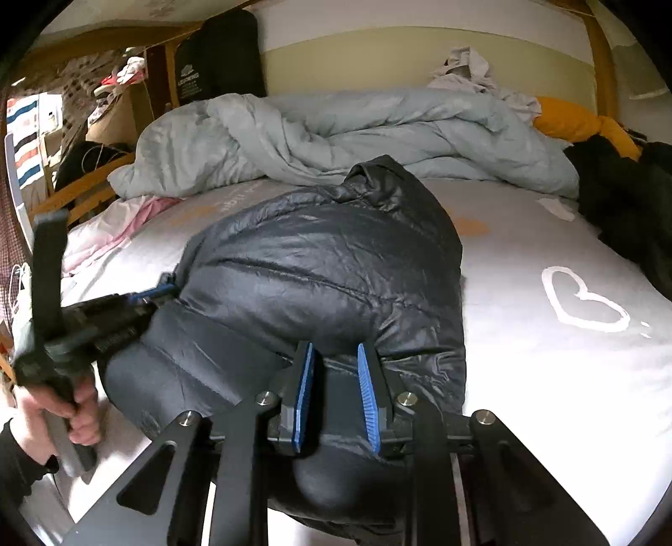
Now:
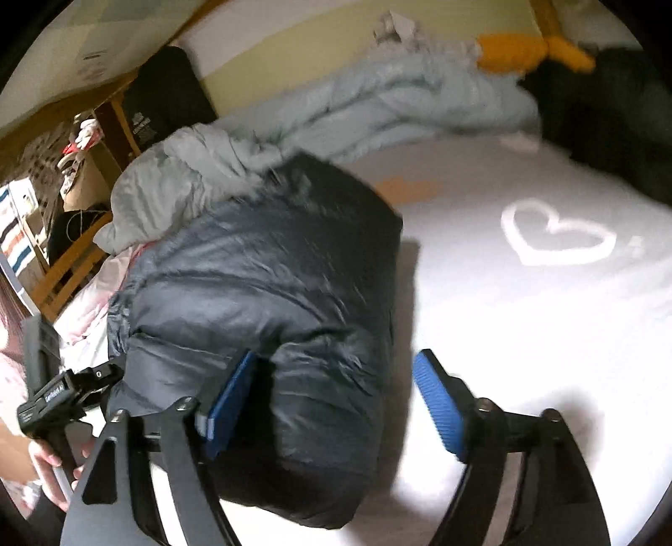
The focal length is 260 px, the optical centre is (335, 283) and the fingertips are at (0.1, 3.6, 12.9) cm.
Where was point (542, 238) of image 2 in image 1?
[573, 302]
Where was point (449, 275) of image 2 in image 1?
[494, 315]
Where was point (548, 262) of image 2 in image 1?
[578, 324]
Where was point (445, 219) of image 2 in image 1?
[492, 261]
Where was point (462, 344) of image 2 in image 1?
[503, 380]
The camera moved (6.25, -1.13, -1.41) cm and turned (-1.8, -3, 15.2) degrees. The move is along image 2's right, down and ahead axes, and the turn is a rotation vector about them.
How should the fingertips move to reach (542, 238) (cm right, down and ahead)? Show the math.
Same point in image 1: (573, 302)
Lens distortion: too large to triangulate
Estimated depth: about 19.2 cm
Right of the camera: about 20.4 cm
Down from the camera: about -4.4 cm
From the fingertips = (right, down, depth) - fingertips = (20.4, -4.4, 19.2) - (0.1, 3.6, 12.9) = (20.3, -8.0, 6.3) cm
Between the fingers? no
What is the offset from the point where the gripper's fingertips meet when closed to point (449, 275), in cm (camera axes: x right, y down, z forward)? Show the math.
Same point in image 1: (494, 315)
Lens distortion: too large to triangulate
Estimated depth: about 22.0 cm
Right of the camera: about 10.4 cm
Down from the camera: about -0.7 cm
From the fingertips = (right, down, depth) - fingertips = (10.4, -0.7, 22.0) - (0.1, 3.6, 12.9) = (10.3, -4.3, 9.1) cm
Between the fingers? no
